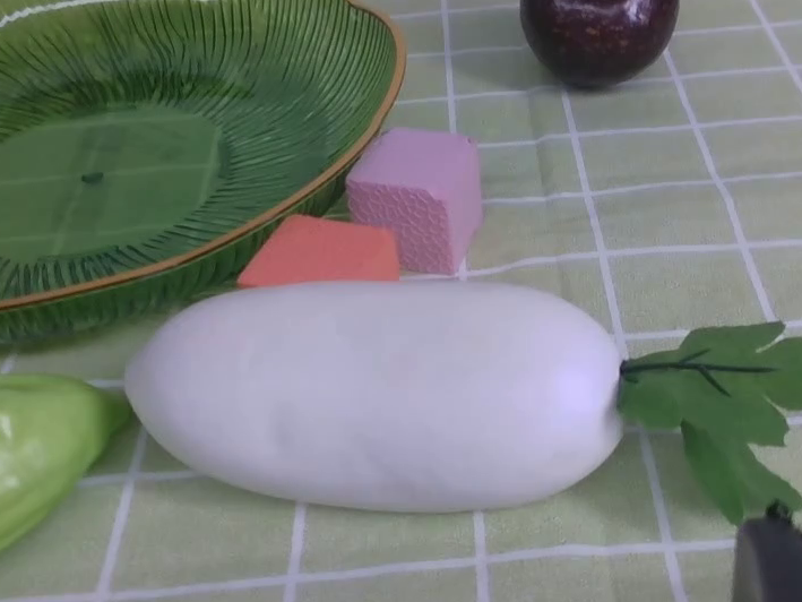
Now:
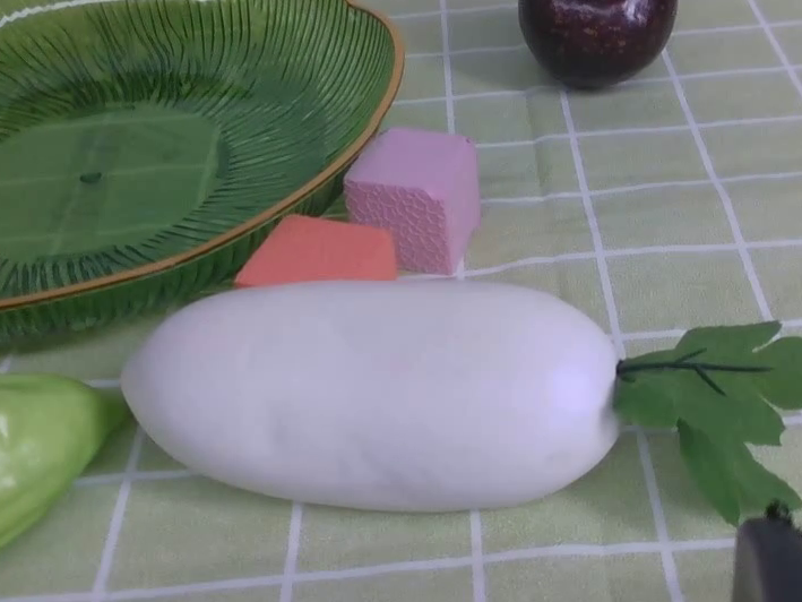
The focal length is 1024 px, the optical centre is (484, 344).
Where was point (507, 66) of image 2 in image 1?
[508, 65]
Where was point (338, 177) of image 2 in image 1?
[340, 177]
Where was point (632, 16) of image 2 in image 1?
[634, 16]
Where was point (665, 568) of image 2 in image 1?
[669, 568]
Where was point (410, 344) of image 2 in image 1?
[413, 344]
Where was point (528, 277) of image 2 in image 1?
[531, 277]
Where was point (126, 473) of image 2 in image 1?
[129, 474]
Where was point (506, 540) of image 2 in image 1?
[509, 540]
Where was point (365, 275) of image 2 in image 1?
[368, 275]
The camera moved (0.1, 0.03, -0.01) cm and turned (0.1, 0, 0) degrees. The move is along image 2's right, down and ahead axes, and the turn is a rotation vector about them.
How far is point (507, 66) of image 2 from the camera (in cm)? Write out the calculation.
Match in image 1: (508, 65)
Lens distortion: small
Corrected for the turn = (508, 65) rotated by (-0.1, 0, 0) degrees = (508, 67)
Parallax in x = 508 - 507 = 1 px, too small to triangulate
Depth ≈ 44.3 cm
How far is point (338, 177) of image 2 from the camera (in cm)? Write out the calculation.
Match in image 1: (340, 177)
Lens distortion: small
Corrected for the turn = (340, 177) rotated by (-0.1, 0, 0) degrees = (340, 179)
Parallax in x = 340 - 338 = 2 px, too small to triangulate
Depth ≈ 33.7 cm
